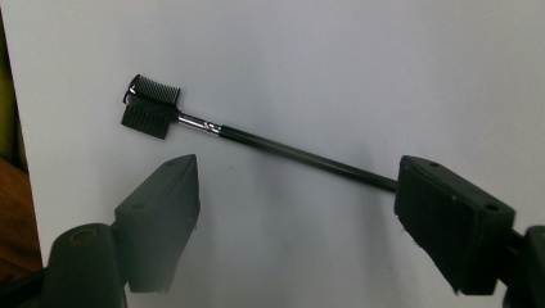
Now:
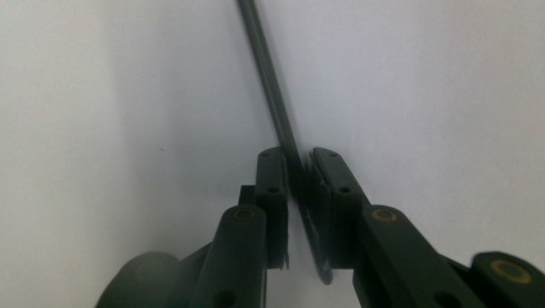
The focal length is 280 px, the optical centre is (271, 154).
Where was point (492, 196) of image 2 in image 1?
[520, 177]
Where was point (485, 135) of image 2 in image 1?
[499, 124]
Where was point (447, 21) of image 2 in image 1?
[448, 40]
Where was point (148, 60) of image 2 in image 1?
[215, 98]
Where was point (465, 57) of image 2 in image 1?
[468, 64]
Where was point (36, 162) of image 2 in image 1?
[125, 190]
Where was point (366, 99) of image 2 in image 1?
[394, 107]
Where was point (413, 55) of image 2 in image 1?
[425, 69]
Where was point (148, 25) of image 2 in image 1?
[214, 71]
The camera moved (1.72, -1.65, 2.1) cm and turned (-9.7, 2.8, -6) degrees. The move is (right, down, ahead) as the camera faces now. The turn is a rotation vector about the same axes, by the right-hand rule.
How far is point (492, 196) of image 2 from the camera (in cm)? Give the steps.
In image 1: (520, 177)
Lens distortion: small
With the camera's turn undone = (520, 177) rotated by (9.7, -2.8, 6) degrees = (494, 154)
Disparity in y = 154 - 196 = -42 px
Pixels from centre = 154 - 154 = 0 px
Depth = (focal length × move down - pixels from centre × move ahead) / disparity = (280 × (-1.65) - 0 × 2.1) / (-42) = (-462 - 0) / (-42) = -462 / (-42) = 11.0 cm
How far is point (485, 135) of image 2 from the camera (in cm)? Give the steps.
In image 1: (499, 124)
Lens distortion: small
With the camera's turn undone = (499, 124) rotated by (9.7, -2.8, 6) degrees = (487, 100)
Disparity in y = 100 - 135 = -35 px
Pixels from centre = 100 - 154 = -54 px
Depth = (focal length × move down - pixels from centre × move ahead) / disparity = (280 × (-1.65) - (-54) × 2.1) / (-35) = (-462 - (-113.4)) / (-35) = -348.6 / (-35) = 10.0 cm
